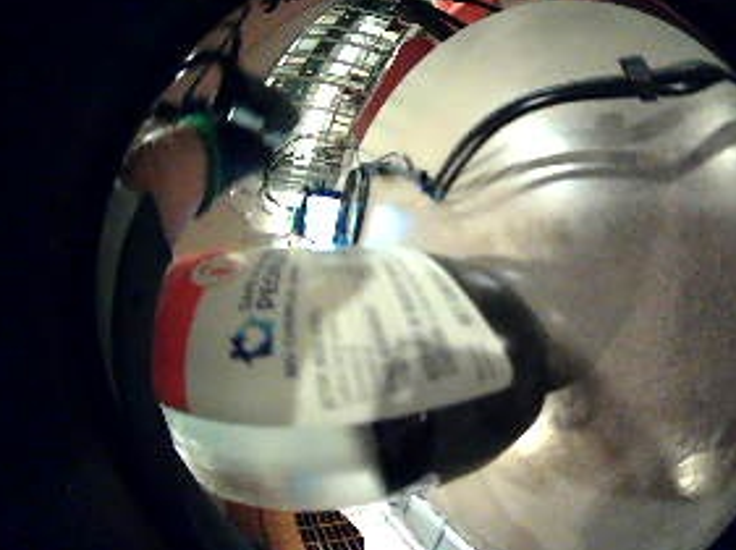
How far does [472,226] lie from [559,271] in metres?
0.05

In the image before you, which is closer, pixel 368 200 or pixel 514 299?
pixel 514 299

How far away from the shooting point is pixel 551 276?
0.05 meters

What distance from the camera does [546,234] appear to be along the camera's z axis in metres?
0.06

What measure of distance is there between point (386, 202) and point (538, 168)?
165 mm

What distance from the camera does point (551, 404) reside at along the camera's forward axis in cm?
4.5

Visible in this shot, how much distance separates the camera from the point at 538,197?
0.06 m

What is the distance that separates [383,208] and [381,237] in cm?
3.3

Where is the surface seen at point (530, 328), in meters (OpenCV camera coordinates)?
(0.061, 0.021, 0.058)

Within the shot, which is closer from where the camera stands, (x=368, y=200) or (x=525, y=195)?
(x=525, y=195)

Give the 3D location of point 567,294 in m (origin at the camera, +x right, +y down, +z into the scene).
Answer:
(0.069, 0.007, 0.047)

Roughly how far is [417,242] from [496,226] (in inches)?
2.85

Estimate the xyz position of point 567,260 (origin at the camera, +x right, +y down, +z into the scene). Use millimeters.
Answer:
(70, -6, 47)

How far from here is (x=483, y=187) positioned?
88mm

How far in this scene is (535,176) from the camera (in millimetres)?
58

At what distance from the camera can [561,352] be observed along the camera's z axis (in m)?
0.05

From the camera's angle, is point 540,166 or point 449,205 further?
point 449,205

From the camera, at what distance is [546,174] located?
5.3 centimetres

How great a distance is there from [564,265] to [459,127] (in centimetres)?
11.5

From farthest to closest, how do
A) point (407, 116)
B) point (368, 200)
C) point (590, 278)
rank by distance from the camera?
point (368, 200), point (407, 116), point (590, 278)

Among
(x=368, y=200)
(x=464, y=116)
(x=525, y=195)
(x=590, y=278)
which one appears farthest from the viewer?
(x=368, y=200)

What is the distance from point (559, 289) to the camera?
0.165 ft

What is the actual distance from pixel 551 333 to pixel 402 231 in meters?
0.14
